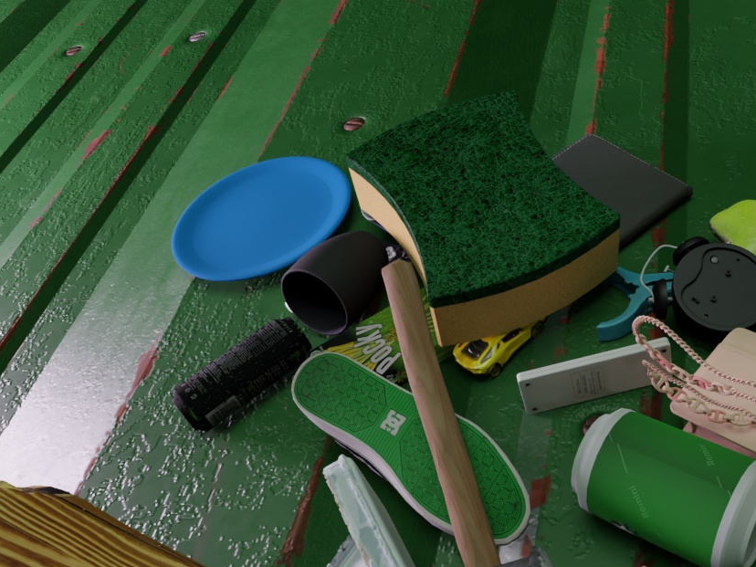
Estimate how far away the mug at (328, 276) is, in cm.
88.9
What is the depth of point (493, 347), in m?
0.800
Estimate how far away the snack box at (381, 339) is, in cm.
83.3
